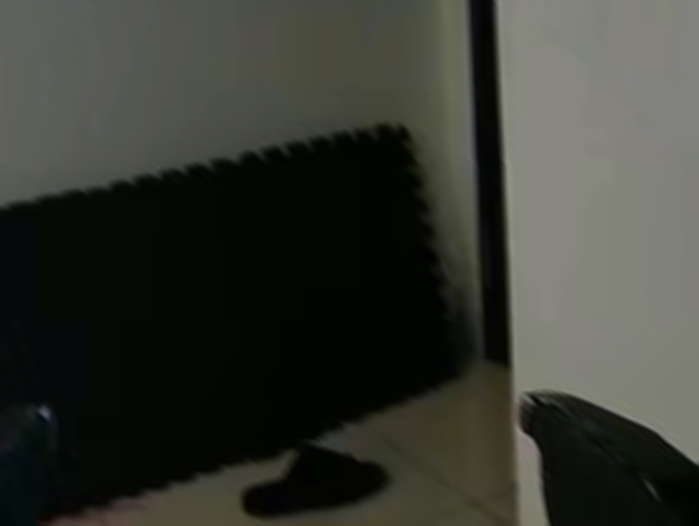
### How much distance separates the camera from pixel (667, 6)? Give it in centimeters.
44.6 centimeters

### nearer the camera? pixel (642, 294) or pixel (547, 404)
pixel (547, 404)

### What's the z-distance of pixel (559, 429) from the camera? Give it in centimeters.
10.7 centimeters

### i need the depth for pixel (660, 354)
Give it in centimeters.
49.9 centimeters

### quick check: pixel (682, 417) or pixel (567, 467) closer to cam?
pixel (567, 467)

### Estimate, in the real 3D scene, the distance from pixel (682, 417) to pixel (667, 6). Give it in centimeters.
18.9 centimeters

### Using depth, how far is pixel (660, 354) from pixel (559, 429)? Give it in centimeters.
41.2 centimeters

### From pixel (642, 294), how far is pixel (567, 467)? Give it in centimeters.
41.0 centimeters

